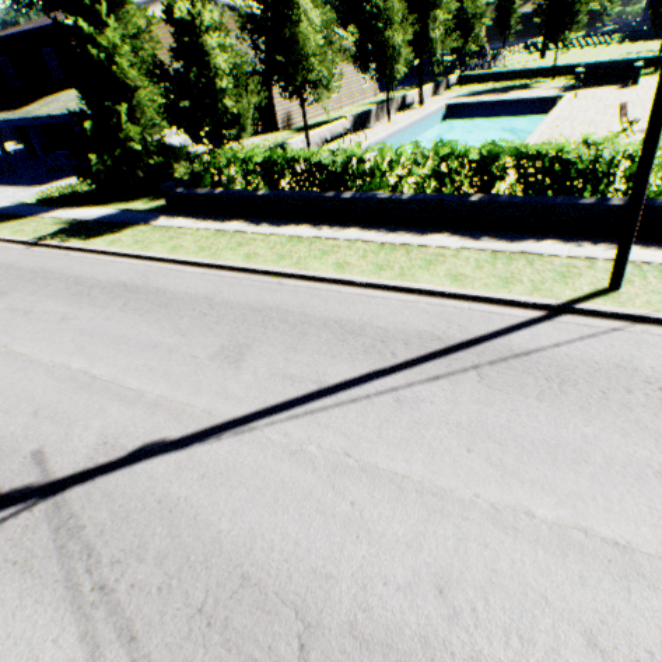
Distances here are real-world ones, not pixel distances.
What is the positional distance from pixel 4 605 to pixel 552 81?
41.3 metres

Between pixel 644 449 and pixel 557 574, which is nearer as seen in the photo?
pixel 557 574

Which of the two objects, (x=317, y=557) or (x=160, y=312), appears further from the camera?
(x=160, y=312)

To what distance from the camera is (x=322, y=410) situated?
634 cm

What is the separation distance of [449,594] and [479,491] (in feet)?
4.03

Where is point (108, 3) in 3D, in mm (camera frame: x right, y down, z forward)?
(-8410, -12335, 18420)

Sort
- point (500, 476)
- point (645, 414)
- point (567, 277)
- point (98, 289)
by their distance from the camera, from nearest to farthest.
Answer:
point (500, 476), point (645, 414), point (567, 277), point (98, 289)

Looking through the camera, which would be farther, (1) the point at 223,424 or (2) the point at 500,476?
(1) the point at 223,424

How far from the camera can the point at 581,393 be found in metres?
5.89

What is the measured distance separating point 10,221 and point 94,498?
1720 centimetres

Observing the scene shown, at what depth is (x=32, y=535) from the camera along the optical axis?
519 cm

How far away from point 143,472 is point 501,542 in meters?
4.44

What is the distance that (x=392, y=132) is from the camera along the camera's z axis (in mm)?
25087

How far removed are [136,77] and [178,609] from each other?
20.2 meters

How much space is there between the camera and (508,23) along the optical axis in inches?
2349

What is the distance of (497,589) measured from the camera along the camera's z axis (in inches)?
153

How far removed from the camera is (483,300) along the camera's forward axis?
834 centimetres

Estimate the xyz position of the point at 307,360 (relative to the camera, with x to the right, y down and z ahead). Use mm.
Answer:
(-386, 519, 7497)

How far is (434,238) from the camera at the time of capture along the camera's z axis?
11047 millimetres

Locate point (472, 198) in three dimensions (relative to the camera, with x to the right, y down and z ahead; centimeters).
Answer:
(344, -317, 1103)

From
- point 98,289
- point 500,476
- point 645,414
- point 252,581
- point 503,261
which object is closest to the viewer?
point 252,581

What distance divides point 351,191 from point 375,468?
9806 mm

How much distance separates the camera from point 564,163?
10.2 metres
